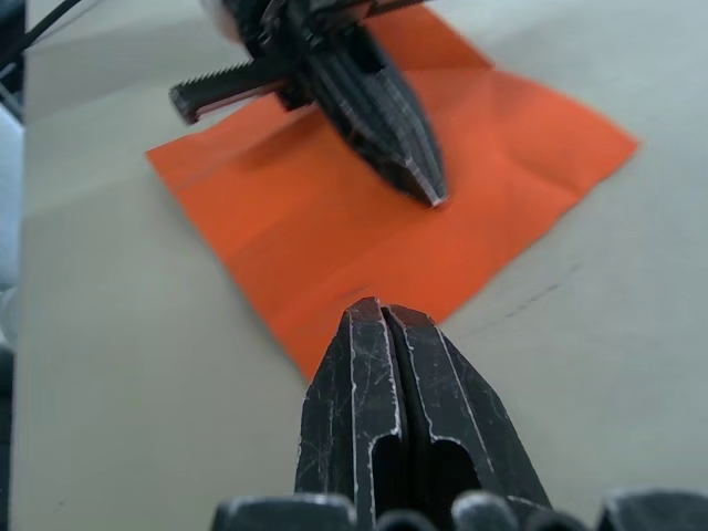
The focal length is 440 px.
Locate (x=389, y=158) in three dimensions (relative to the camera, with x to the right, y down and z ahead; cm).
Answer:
(1.2, -3.5, 14.5)

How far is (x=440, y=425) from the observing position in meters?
0.059

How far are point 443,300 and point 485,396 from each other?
0.199 feet

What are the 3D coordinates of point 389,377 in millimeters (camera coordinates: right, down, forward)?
(5, 18, 66)

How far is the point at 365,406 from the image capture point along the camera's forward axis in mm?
60

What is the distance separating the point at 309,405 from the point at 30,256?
17.5 cm

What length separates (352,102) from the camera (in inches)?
5.81

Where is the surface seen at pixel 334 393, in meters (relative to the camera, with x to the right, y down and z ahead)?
(-0.003, 0.020, 0.066)

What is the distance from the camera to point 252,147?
182 millimetres

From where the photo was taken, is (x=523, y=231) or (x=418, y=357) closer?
(x=418, y=357)

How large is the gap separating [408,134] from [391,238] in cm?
3.5

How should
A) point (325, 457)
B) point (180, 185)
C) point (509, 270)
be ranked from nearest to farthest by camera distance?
point (325, 457) → point (509, 270) → point (180, 185)

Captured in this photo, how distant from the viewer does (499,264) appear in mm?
129

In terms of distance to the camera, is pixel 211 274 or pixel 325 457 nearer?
pixel 325 457

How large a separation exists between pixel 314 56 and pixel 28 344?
148 millimetres

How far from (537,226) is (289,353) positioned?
0.084 meters

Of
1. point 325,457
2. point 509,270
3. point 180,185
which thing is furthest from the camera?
point 180,185

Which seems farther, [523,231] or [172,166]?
[172,166]

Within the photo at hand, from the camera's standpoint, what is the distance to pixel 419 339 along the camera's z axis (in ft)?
0.240

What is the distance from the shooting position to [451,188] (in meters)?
0.151

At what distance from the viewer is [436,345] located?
0.239ft

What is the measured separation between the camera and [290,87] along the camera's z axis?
0.169 m
